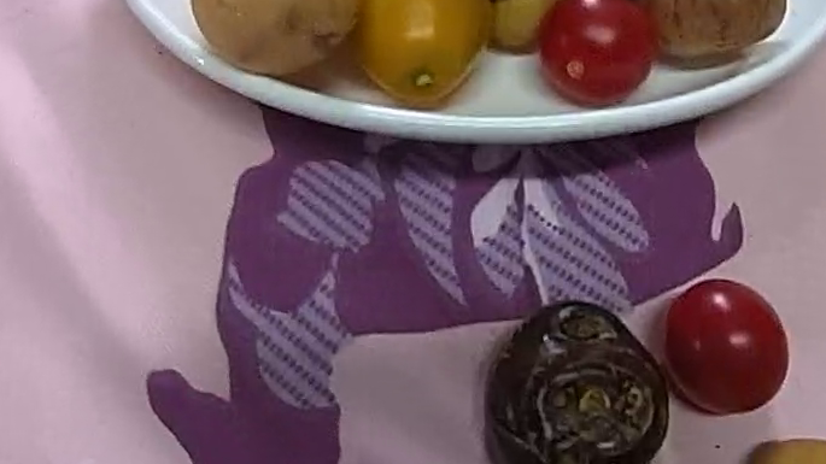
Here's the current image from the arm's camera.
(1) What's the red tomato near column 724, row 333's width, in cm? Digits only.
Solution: 2.9
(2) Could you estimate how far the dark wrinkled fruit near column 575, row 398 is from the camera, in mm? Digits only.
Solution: 155
